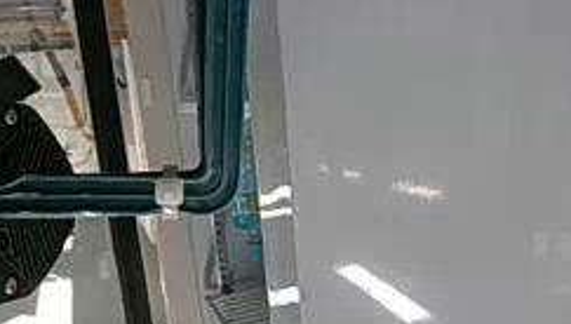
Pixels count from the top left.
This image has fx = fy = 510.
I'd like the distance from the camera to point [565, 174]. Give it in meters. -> 0.279 m
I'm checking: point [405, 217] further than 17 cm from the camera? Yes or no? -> yes
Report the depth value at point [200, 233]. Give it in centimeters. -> 73.5 cm
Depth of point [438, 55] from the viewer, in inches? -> 9.6 in
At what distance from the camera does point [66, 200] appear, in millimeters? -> 138 mm
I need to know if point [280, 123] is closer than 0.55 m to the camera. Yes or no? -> yes
